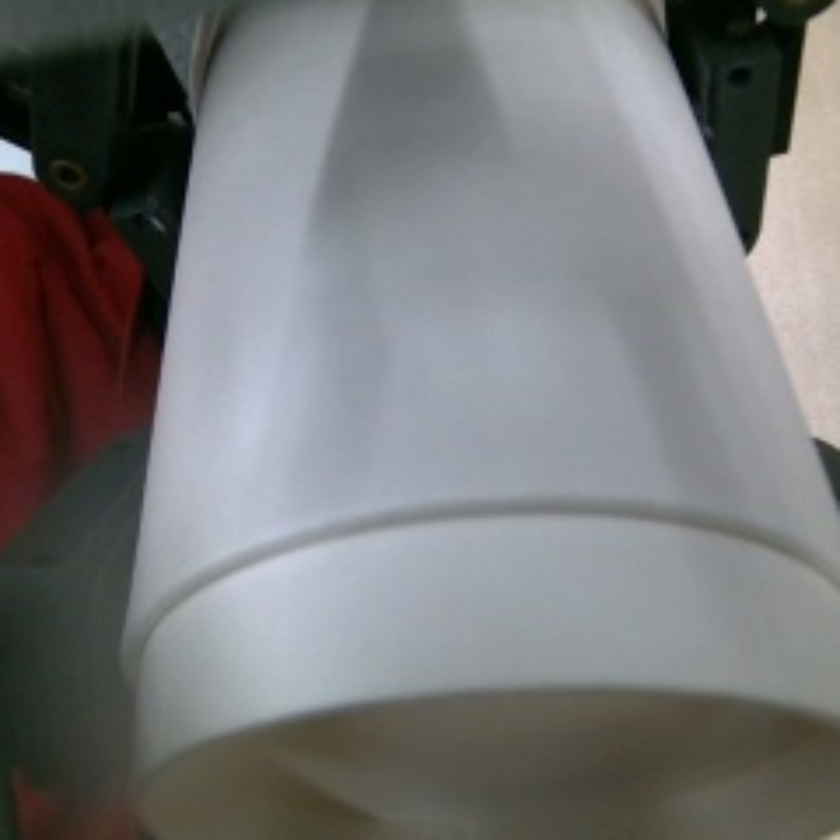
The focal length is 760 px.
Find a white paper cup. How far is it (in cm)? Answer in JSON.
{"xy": [474, 404], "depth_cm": 5.3}
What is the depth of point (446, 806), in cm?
6.7
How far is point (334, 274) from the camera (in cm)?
6.0
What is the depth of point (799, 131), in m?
0.18
